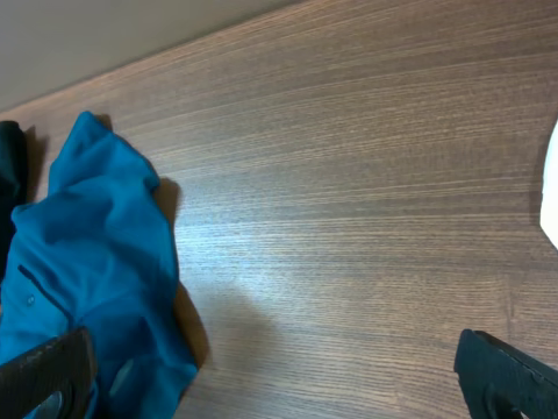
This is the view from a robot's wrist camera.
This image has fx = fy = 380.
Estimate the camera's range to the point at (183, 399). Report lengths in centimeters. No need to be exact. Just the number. 37
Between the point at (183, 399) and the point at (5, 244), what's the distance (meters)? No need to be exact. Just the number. 0.35
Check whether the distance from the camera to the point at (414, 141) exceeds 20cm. yes
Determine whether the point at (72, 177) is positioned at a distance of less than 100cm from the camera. yes
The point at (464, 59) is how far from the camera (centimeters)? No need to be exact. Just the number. 31
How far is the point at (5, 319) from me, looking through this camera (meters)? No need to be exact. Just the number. 0.47
